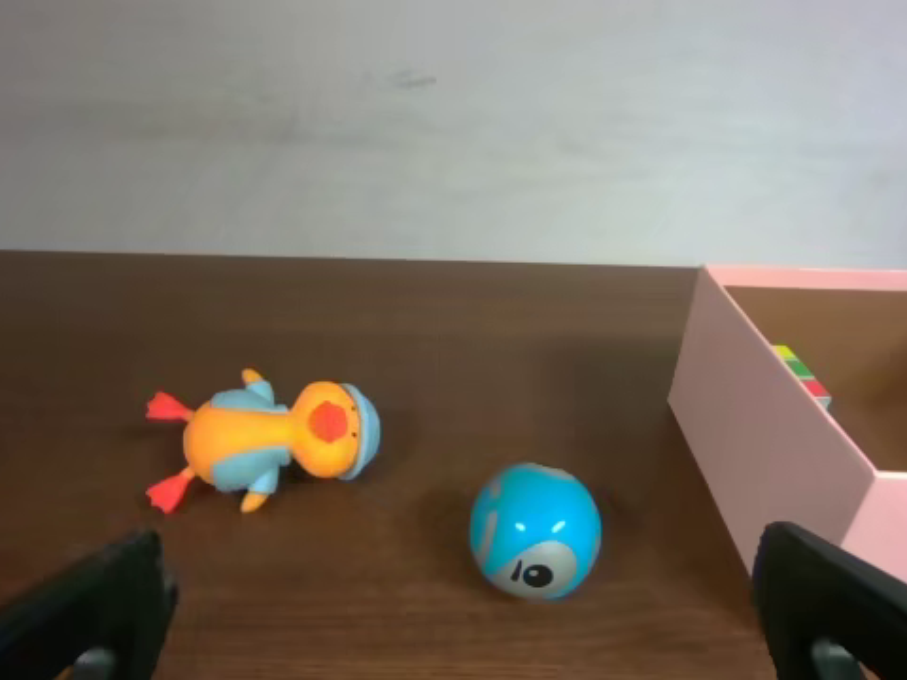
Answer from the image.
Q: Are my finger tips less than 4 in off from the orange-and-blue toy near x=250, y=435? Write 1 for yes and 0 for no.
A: 0
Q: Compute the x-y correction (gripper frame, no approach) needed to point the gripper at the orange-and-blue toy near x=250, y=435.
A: left: 4.4 in, down: 4.3 in
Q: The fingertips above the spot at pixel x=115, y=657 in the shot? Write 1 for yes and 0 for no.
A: 1
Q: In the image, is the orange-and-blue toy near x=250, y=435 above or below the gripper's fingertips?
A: above
